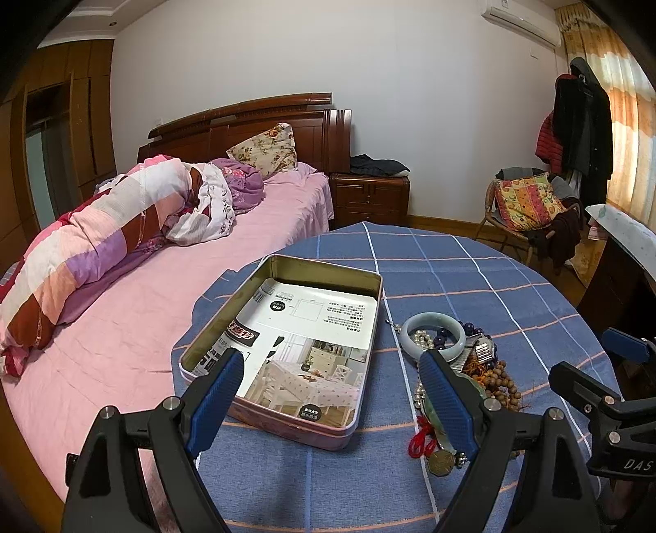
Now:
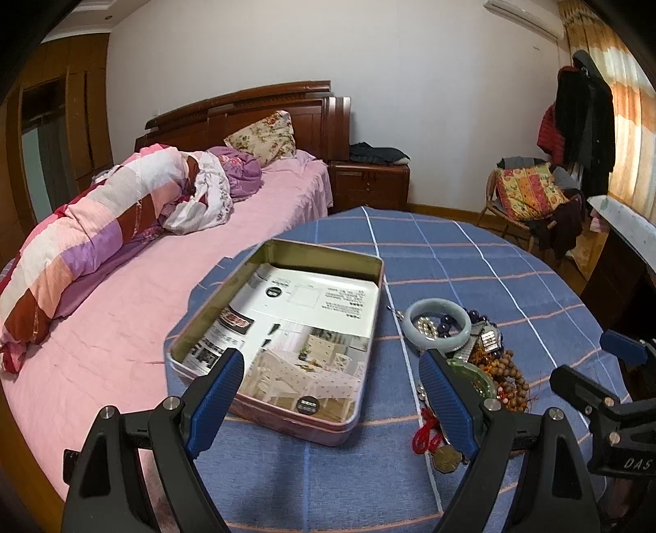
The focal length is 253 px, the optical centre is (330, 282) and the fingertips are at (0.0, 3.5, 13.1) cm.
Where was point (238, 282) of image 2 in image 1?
[243, 296]
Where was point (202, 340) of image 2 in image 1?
[210, 351]
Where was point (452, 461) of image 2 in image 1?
[445, 465]
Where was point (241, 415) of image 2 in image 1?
[247, 421]
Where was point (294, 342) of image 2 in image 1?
[297, 354]
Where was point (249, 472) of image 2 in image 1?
[254, 475]
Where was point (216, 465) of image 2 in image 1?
[223, 468]
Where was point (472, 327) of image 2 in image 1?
[466, 339]
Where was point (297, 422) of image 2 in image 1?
[299, 427]
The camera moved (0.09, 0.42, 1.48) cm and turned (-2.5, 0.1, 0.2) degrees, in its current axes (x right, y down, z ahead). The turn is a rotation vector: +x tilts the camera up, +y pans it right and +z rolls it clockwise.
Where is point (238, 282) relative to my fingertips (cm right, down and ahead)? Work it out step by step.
Match in image 1: (243, 296)
Lens distortion: small
Without the rotation = (243, 296) rotated by (2.5, -0.1, -0.2) degrees = (243, 285)
Disparity in x = 243 - 238 = 5 px, too small to triangulate
Depth ~ 26.4 cm
Right of the camera ~ -10.0 cm
Down from the camera ~ -0.1 cm
Offset = (right, down, depth) - fingertips = (-10.0, -0.1, 26.4) - (0.0, 3.5, 13.1) = (-10.0, -3.6, 13.3) cm
If I closed now, would that point be between the fingertips? no
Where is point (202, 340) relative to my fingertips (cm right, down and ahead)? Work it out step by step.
Match in image 1: (210, 351)
Lens distortion: too large to triangulate
Depth ~ 21.4 cm
Right of the camera ~ -12.1 cm
Down from the camera ~ 5.4 cm
Offset = (right, down, depth) - fingertips = (-12.1, 5.4, 21.4) - (0.0, 3.5, 13.1) = (-12.1, 1.9, 8.3) cm
If I closed now, would that point be between the fingertips? no
